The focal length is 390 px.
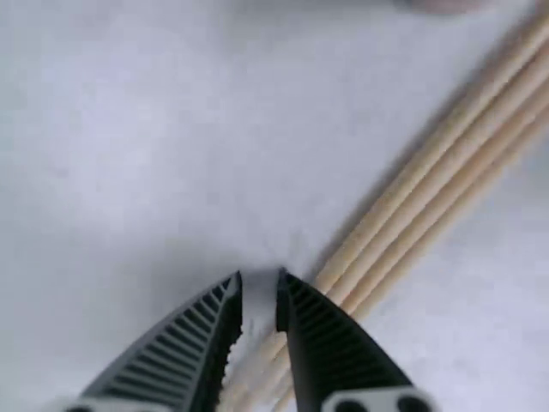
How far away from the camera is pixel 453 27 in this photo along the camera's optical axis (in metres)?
0.089

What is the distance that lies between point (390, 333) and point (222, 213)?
0.075m

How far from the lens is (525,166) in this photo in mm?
105

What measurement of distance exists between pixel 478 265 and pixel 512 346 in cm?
4.5

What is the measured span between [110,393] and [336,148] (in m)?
0.077

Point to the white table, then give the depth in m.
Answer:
(129,129), 0.098 m

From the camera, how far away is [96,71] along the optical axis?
0.091 metres

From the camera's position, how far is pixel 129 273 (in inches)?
4.75

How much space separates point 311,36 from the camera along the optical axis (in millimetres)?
89

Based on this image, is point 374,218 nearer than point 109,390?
No

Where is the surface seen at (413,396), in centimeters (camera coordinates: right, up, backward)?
(2.9, -3.8, -7.6)

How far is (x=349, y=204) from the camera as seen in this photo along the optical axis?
11.1cm

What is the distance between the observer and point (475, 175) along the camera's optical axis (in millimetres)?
106

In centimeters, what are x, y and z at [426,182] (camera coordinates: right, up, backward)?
(4.4, 0.5, -10.7)

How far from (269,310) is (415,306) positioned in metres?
0.049

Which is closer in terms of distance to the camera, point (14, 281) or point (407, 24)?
point (407, 24)

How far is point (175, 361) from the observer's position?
0.088 meters
